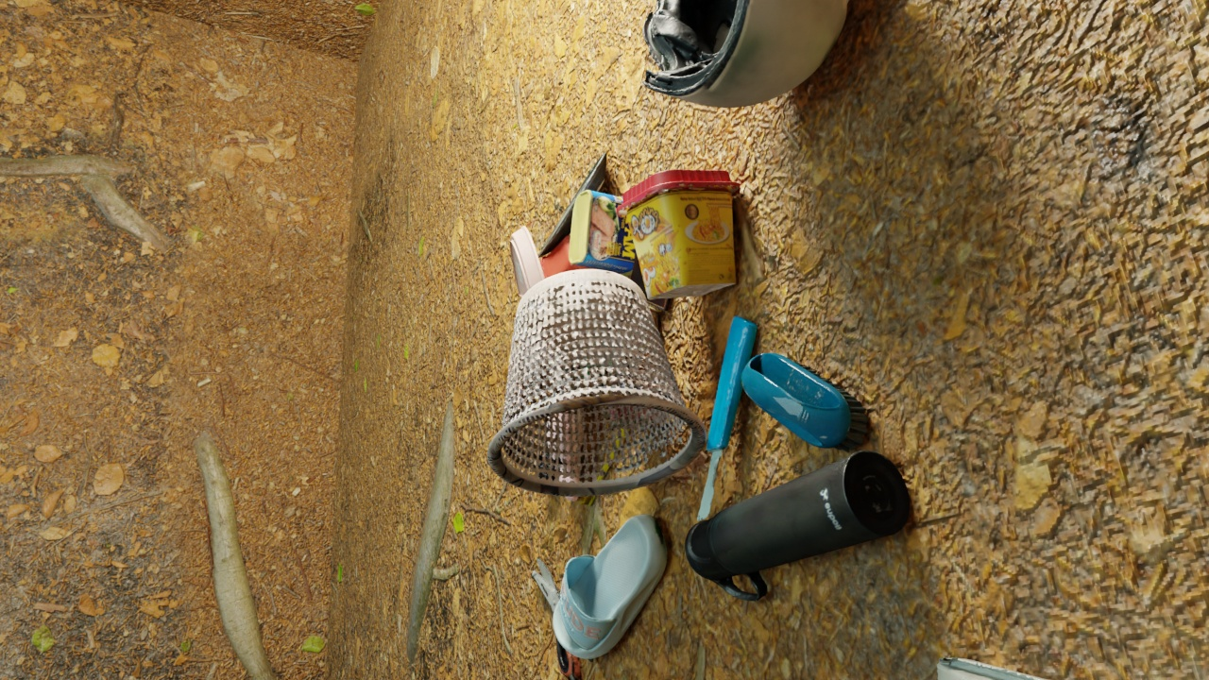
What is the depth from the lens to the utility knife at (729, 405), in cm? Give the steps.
Opposite edges: (746, 320), (697, 518)
Physical size across the view: about 21.1 cm
Size in the image = sqrt((746 - 697)^2 + (518 - 320)^2) = 204 px
Focal length: about 870 px
Distance = focal length * physical size / size in the image = 870 * 21.1 / 204 = 90.0 cm
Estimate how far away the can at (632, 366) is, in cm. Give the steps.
Opposite edges: (636, 300), (637, 432)
Physical size across the view: about 16.1 cm
Size in the image = sqrt((637 - 636)^2 + (432 - 300)^2) = 132 px
Distance = focal length * physical size / size in the image = 870 * 16.1 / 132 = 106.1 cm
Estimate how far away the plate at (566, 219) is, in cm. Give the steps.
Opposite edges: (606, 158), (539, 255)
Physical size across the view: about 17.0 cm
Size in the image = sqrt((606 - 539)^2 + (255 - 158)^2) = 118 px
Distance = focal length * physical size / size in the image = 870 * 17.0 / 118 = 125.3 cm
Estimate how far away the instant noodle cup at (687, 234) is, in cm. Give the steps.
Opposite edges: (679, 169), (679, 297)
Physical size across the view: about 14.1 cm
Size in the image = 297 - 169 = 128 px
Distance = focal length * physical size / size in the image = 870 * 14.1 / 128 = 95.8 cm
